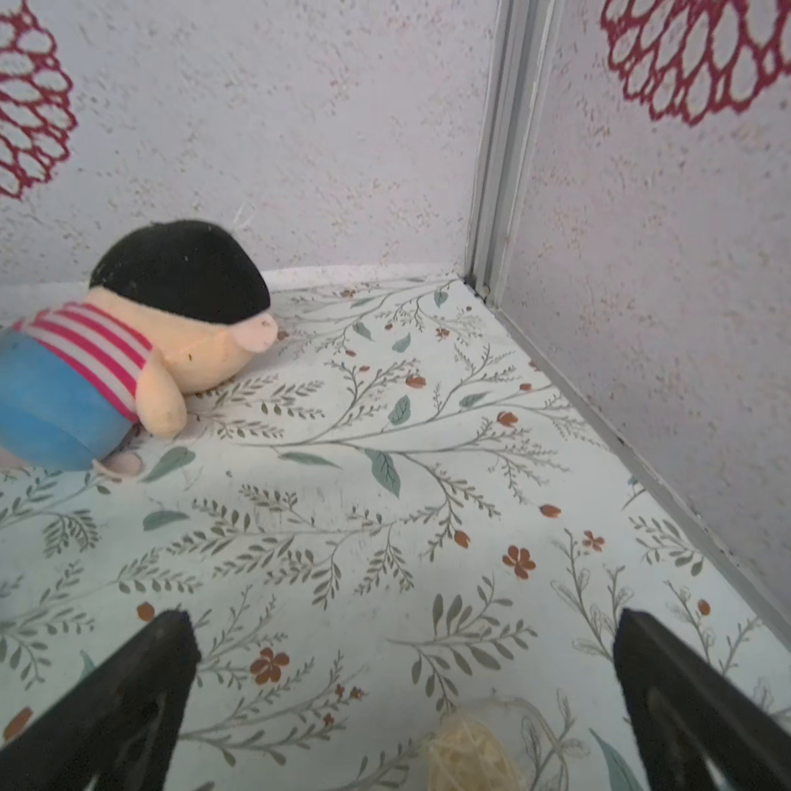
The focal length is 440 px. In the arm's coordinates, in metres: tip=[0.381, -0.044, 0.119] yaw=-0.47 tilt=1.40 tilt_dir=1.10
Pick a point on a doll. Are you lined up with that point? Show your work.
Doll: pixel (107, 370)
Going straight down, the gripper lands: below the picture
Offset right in the picture ≈ -0.161 m
Offset up in the picture ≈ 0.148 m
Picture right, in the arm's axes = (cos(yaw), sin(yaw)) = (cos(-0.47), sin(-0.47)) = (0.892, -0.453)
Picture up, in the arm's axes = (-sin(yaw), cos(yaw)) = (0.453, 0.892)
Move = offset right * picture right + offset up * picture up = -0.161 * (0.892, -0.453) + 0.148 * (0.453, 0.892) = (-0.077, 0.205) m
Goal = tip + move = (0.381, -0.044) + (-0.077, 0.205) = (0.304, 0.161) m
Distance to move = sqrt((-0.077)^2 + 0.205^2) = 0.219 m
Lined up (within 0.02 m)? 0.219 >= 0.02, so no
